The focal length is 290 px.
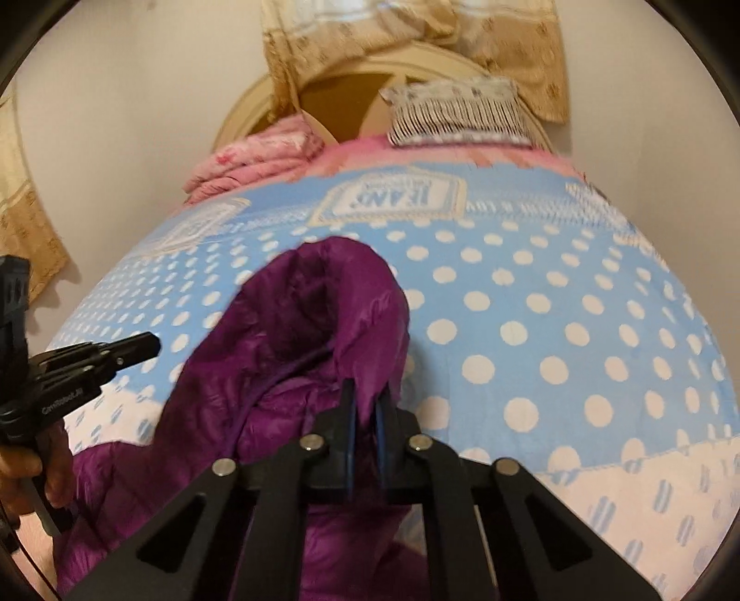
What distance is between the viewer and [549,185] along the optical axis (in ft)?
1.650

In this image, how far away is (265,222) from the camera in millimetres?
582

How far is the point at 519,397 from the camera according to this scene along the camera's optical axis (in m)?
0.202

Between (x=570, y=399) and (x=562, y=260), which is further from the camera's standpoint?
(x=562, y=260)

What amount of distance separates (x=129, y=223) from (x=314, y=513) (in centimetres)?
214.7

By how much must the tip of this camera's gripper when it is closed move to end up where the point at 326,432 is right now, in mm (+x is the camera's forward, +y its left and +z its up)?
(-48, 12, 1)

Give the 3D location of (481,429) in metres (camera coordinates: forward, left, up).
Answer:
(0.192, -0.092, -0.088)

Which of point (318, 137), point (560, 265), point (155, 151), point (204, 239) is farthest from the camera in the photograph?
point (155, 151)

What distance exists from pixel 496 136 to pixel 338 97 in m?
0.754

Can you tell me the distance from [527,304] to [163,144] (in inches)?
89.95

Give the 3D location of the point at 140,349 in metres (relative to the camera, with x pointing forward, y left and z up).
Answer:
(0.156, 0.157, -0.024)

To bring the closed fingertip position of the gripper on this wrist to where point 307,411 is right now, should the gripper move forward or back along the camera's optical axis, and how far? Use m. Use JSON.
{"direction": "forward", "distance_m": 0.085}

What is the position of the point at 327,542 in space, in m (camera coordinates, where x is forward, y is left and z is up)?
(0.126, 0.020, -0.132)

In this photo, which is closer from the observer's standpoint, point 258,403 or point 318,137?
point 258,403

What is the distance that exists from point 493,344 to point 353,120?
4.319 ft

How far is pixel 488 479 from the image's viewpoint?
0.203 feet

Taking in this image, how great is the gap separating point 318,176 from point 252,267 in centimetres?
49.4

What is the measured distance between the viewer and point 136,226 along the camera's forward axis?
146.2cm

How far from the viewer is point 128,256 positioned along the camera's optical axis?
0.763 metres

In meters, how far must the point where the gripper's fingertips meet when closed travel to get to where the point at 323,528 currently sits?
0.093

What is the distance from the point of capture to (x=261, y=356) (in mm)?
233

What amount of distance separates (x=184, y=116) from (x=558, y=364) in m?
2.124

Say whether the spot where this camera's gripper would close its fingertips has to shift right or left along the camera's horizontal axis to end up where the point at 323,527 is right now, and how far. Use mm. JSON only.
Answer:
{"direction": "left", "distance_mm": 24}

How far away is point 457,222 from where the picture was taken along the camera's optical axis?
0.422 metres

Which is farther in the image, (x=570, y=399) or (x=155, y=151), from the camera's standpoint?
(x=155, y=151)

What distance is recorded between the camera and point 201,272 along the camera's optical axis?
18.69 inches

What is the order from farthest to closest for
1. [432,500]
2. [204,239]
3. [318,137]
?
[318,137] > [204,239] > [432,500]
